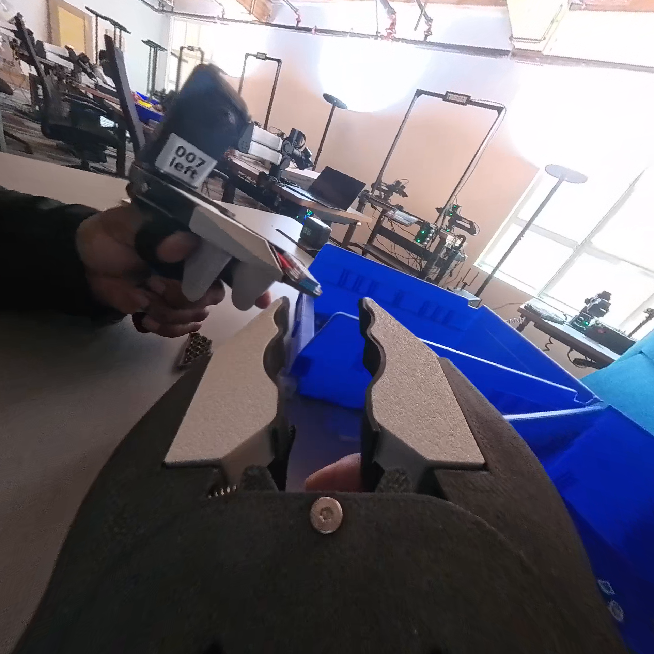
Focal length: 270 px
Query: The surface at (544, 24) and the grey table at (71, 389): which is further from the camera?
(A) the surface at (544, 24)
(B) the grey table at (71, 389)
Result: A
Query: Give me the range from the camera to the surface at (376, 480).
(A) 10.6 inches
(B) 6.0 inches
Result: B
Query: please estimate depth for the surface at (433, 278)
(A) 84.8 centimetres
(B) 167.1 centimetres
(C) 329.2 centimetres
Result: C
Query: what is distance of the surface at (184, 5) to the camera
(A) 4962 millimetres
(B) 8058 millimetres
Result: A
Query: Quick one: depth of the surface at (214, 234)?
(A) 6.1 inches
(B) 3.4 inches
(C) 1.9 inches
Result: A
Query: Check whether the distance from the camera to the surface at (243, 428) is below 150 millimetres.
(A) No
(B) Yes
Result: B
